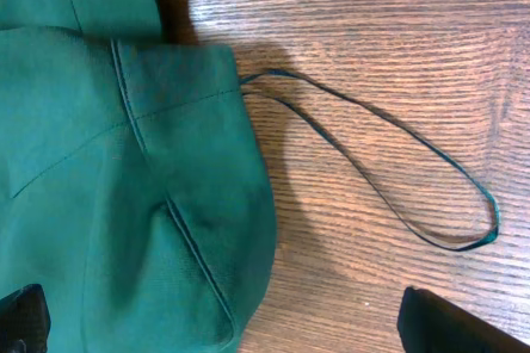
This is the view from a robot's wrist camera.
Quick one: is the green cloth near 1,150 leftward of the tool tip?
Yes.
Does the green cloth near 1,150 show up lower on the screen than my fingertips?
No.
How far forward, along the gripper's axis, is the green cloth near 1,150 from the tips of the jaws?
Estimated 11.7 cm.
